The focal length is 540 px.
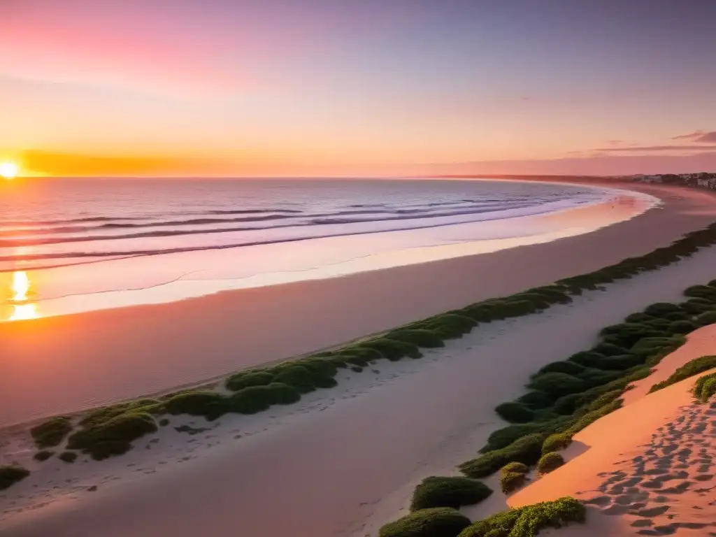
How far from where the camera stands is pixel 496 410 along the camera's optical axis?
488 inches

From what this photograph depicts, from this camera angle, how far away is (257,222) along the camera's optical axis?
61.3m

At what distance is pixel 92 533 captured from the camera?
330 inches

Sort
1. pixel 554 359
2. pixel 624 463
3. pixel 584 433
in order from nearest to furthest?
pixel 624 463, pixel 584 433, pixel 554 359

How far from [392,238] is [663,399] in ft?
116

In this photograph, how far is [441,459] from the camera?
10305 millimetres

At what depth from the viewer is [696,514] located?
5.84 metres

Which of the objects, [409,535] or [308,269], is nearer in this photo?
[409,535]

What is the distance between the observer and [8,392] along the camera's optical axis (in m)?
12.9

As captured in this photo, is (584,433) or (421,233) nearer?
(584,433)

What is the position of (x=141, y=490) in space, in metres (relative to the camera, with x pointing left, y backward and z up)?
(3.75, -9.41, -3.85)

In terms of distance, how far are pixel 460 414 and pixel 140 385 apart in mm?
7885

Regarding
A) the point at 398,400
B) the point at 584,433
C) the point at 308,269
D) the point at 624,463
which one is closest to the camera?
the point at 624,463

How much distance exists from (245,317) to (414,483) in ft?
37.0

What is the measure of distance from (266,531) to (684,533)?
5.73 metres

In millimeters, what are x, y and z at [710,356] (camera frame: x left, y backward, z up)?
(-7571, -11664, -1898)

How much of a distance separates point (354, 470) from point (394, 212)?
6716cm

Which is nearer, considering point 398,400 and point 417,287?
point 398,400

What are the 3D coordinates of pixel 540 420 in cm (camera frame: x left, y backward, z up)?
(-389, -1157, -324)

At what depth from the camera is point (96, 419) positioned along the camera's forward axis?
37.8 ft

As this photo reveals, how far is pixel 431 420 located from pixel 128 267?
2368 cm

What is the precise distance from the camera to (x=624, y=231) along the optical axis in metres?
44.9

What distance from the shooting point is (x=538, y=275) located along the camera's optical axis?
88.5ft
